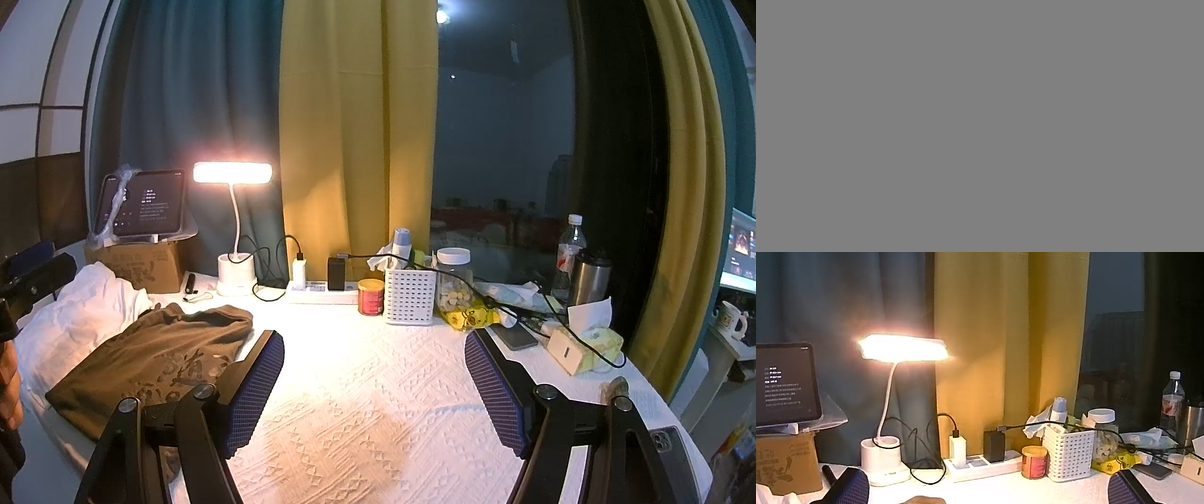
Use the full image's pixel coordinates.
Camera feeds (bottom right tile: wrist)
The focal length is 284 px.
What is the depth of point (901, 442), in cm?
61.5
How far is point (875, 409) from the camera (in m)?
0.569
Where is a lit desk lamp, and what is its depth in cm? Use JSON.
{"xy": [904, 348], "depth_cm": 44.3}
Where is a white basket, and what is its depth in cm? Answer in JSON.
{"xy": [1067, 451], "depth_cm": 56.9}
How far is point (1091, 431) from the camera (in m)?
0.573
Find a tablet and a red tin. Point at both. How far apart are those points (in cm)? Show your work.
Tablet: at (760, 386), depth ≈ 39.3 cm
Red tin: at (1033, 461), depth ≈ 59.2 cm
Gap across the image ≈ 53.7 cm
Depth gap = 59.2 - 39.3 = 19.9 cm
Total distance = √(gap across the image² + depth gap²) = √(53.7² + 19.9²) = 57.3 cm
